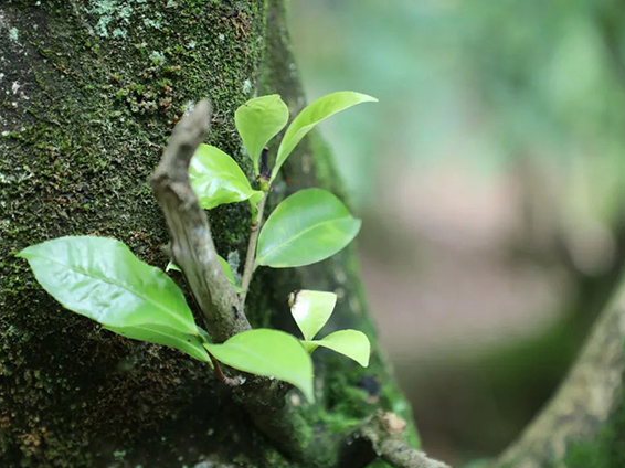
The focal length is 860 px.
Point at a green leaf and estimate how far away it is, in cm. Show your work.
Position in the image: (108, 285)
Endpoints: (24, 250), (197, 327)
Size in pixels = √((197 - 24)² + (327 - 250)²) = 189 px
Real size ≈ 7.0 cm
Depth = focal length × real size / size in pixels = 860 × 7.0 / 189 = 31.9 cm
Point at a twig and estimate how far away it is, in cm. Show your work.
Position in the image: (213, 276)
Endpoints: (170, 137), (293, 455)
Size in pixels = √((293 - 170)² + (455 - 137)²) = 341 px
Real size ≈ 12.6 cm
Depth = focal length × real size / size in pixels = 860 × 12.6 / 341 = 31.8 cm
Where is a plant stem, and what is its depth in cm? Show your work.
Position in the image: (252, 247)
Endpoints: (242, 304), (264, 192)
Size in pixels = √((264 - 242)² + (304 - 192)²) = 114 px
Real size ≈ 4.9 cm
Depth = focal length × real size / size in pixels = 860 × 4.9 / 114 = 37.0 cm
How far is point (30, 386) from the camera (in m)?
0.39
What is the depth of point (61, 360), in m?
0.38
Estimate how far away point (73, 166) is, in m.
0.37
